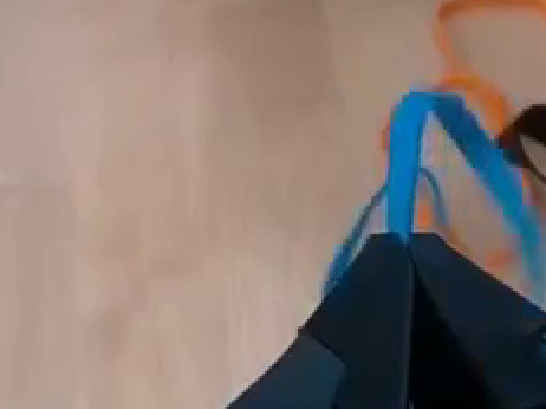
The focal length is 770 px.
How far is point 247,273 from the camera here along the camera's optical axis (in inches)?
9.97

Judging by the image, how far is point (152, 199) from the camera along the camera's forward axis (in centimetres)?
26.6

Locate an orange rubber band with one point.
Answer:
[516, 46]

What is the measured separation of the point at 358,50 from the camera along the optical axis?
278mm

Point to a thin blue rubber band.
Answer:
(410,164)

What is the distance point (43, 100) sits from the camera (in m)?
0.285

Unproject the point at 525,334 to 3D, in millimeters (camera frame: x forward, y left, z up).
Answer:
(72, -24, -12)

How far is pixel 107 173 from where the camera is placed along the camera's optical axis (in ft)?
0.890

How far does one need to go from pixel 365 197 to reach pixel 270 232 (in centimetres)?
3.4

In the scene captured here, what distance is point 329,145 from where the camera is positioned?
0.266 meters

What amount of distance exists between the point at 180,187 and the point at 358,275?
182 mm

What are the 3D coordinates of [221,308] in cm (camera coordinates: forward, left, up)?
(25.0, 1.6, -3.3)

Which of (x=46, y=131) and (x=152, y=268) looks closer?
(x=152, y=268)

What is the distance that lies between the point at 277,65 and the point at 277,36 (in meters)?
0.012

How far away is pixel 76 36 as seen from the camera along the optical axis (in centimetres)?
29.3

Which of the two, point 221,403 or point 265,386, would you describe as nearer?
point 265,386

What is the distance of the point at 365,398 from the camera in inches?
2.45

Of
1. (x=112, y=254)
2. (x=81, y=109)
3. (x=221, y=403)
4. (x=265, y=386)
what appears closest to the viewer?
(x=265, y=386)

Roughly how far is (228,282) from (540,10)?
0.152 m
